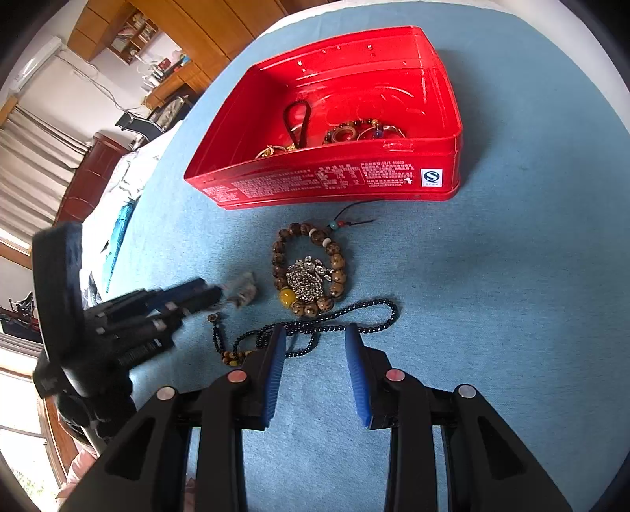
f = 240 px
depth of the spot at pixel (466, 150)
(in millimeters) Approximately 161 mm.
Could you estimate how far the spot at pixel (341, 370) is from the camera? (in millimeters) 155 mm, roughly.
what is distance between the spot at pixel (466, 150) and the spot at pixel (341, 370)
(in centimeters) They're about 20.5 cm apart.
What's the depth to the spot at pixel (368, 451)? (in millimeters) 127 mm.
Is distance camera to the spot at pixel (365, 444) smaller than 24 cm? yes
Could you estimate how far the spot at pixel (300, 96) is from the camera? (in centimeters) That's 27.5 cm.
